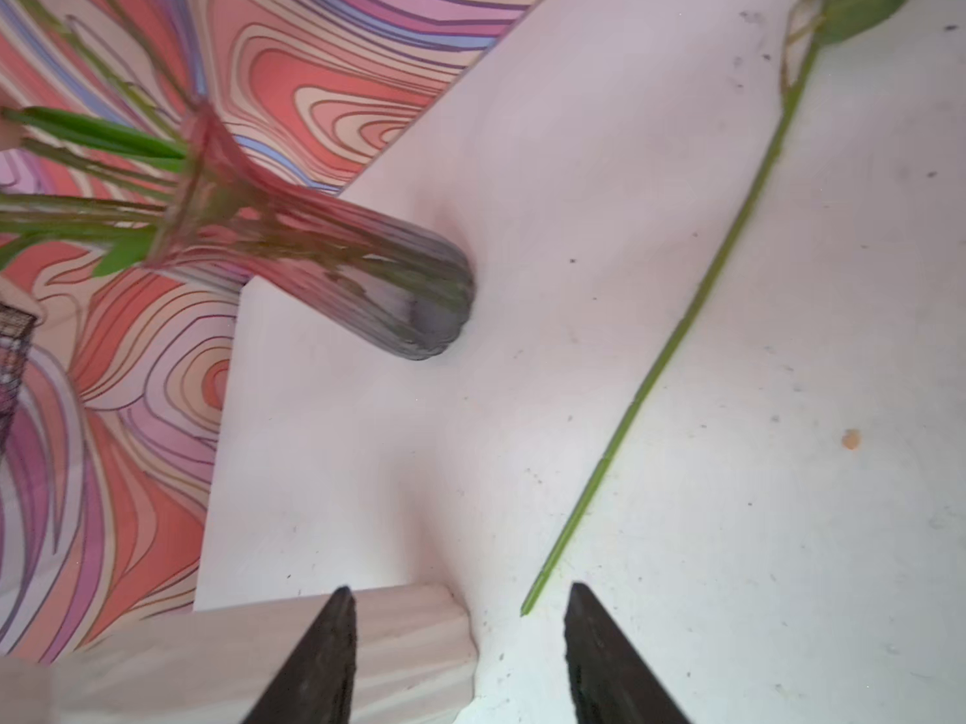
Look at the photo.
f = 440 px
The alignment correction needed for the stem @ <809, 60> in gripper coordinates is 187 millimeters right and 115 millimeters up.
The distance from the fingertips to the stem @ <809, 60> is 297 millimeters.
